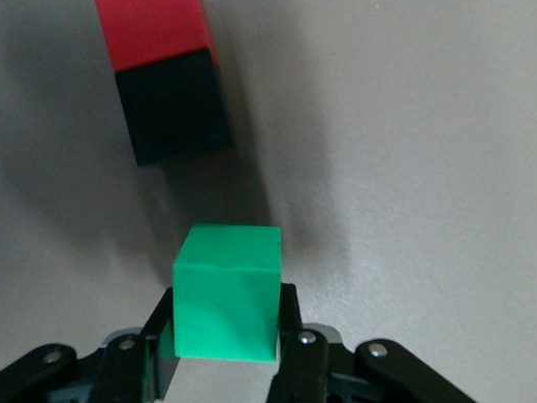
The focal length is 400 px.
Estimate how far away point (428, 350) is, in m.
0.171
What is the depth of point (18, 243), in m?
0.169
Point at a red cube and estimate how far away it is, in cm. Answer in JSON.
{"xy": [150, 9], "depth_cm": 13.4}
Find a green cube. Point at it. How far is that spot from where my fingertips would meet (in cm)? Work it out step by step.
Where the fingertips would meet: pixel (229, 306), depth ~ 16.4 cm
Green cube: pixel (228, 293), depth ~ 12.7 cm
Forward = object depth - fingertip depth = 12.7 - 16.4 = -3.7 cm
Right of the fingertips ~ 0.2 cm
Down from the fingertips ~ -1.8 cm
Straight-line distance = sqrt(forward**2 + right**2 + down**2) = sqrt((-3.7)**2 + 0.2**2 + (-1.8)**2) = 4.1 cm
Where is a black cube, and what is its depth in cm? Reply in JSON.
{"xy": [176, 106], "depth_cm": 13.5}
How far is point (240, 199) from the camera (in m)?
0.170
